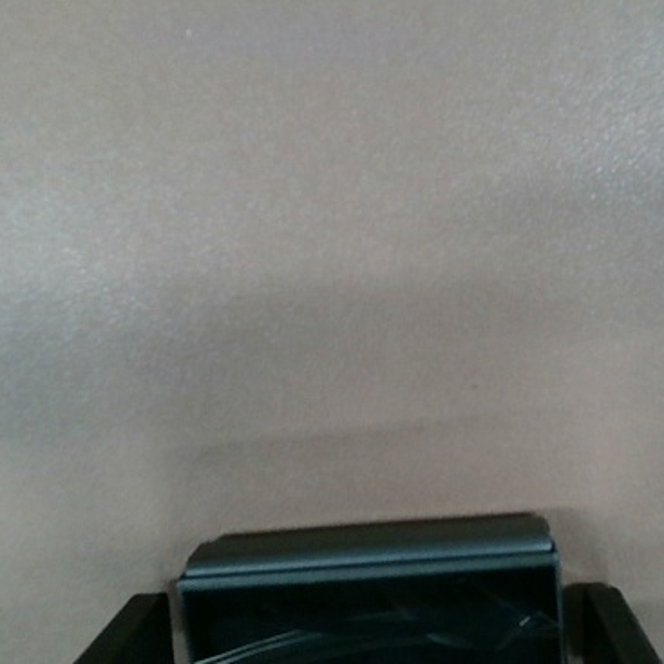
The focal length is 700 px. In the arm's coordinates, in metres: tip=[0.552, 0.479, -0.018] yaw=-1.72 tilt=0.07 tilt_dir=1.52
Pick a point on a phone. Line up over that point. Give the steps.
Phone: at (375, 654)
Spot straight below the gripper: (378, 603)
Offset right in the image ~ 0.003 m
Offset up in the image ~ 0.006 m (measured in the arm's xy plane; from this camera angle, the point appears below the landing spot)
Image right, in the arm's axes = (cos(yaw), sin(yaw)) = (cos(-1.72), sin(-1.72)) = (-0.149, -0.989)
Image up, in the arm's axes = (-sin(yaw), cos(yaw)) = (0.989, -0.149)
Move = offset right * image right + offset up * image up = 0.003 * (-0.149, -0.989) + 0.006 * (0.989, -0.149) = (0.005, -0.004) m
Goal = tip + move = (0.552, 0.479) + (0.005, -0.004) = (0.557, 0.475) m
Distance to move = sqrt(0.005**2 + (-0.004)**2) = 0.006 m
Lined up before moving (within 0.02 m)? 0.006 < 0.02, so yes
